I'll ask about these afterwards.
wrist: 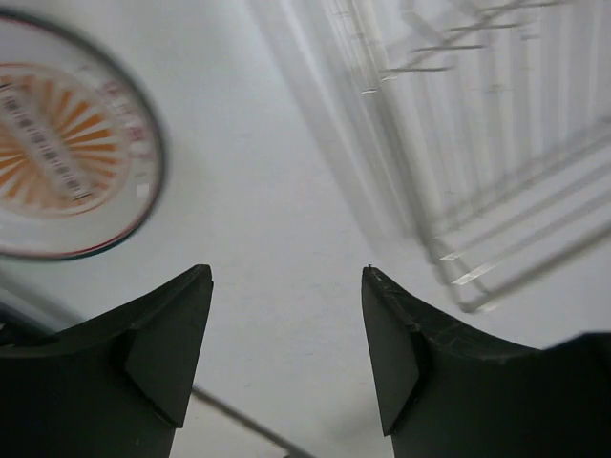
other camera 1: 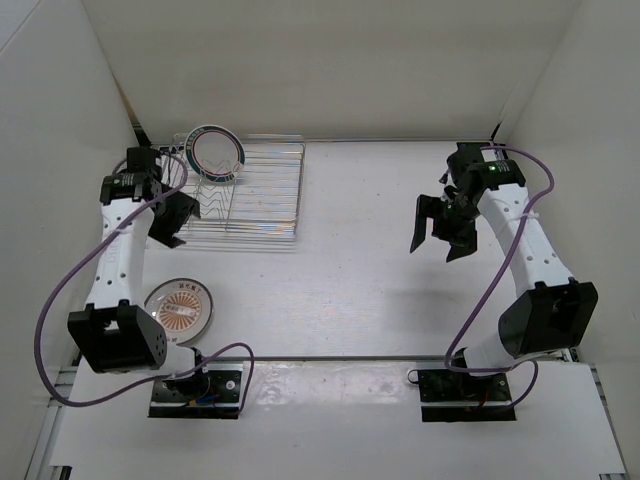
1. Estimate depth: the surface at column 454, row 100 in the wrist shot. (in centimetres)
35.2
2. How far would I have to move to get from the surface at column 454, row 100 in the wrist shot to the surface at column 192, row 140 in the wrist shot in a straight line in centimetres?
24.4
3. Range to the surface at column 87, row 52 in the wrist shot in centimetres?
25.2
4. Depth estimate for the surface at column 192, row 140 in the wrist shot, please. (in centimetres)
30.5
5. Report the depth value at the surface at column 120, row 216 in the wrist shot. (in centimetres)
32.4
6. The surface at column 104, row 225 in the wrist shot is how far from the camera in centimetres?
32.4
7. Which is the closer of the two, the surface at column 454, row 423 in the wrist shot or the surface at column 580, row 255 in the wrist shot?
surface at column 454, row 423 in the wrist shot
